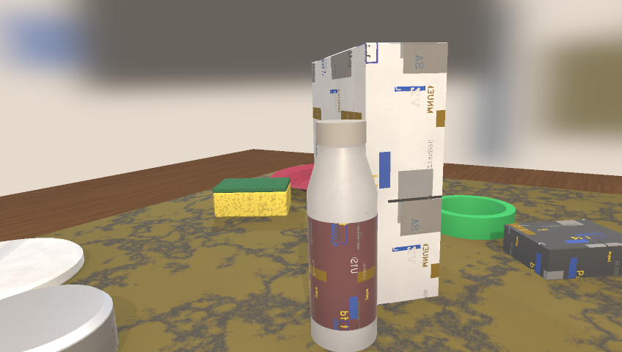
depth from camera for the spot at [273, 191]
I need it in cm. 50.8
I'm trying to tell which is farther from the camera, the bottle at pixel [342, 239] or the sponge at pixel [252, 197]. sponge
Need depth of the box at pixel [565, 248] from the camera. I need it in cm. 31.9
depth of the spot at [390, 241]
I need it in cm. 28.6
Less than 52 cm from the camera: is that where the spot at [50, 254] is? Yes
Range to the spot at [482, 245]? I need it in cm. 40.1
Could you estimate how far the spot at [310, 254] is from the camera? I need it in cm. 24.3
